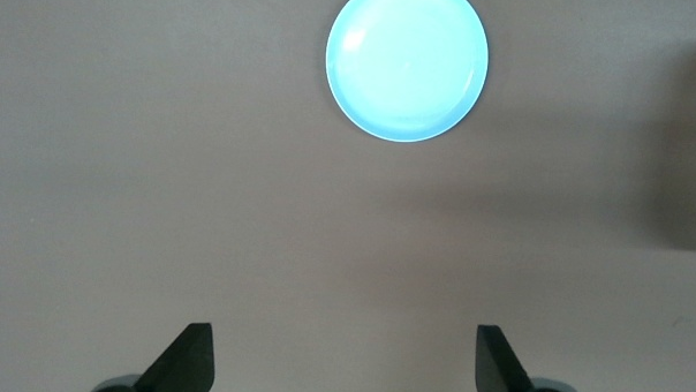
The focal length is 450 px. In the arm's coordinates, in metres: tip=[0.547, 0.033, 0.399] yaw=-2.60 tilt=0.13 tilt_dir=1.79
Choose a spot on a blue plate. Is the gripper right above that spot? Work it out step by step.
Blue plate: at (406, 58)
Spot straight below the gripper: (377, 162)
Error right in the image ≈ 0.037 m
Error up in the image ≈ 0.125 m
Image right, in the arm's axes = (cos(yaw), sin(yaw)) = (cos(-2.60), sin(-2.60)) = (-0.857, -0.516)
Image up, in the arm's axes = (-sin(yaw), cos(yaw)) = (0.516, -0.857)
Move = error right × image right + error up × image up = 0.037 × (-0.857, -0.516) + 0.125 × (0.516, -0.857) = (0.033, -0.126) m
New position = tip + move = (0.547, 0.033) + (0.033, -0.126) = (0.580, -0.093) m
Length of the move = √(0.033² + (-0.126)²) = 0.130 m
Lined up (within 0.02 m)? 0.130 ≥ 0.02, so no
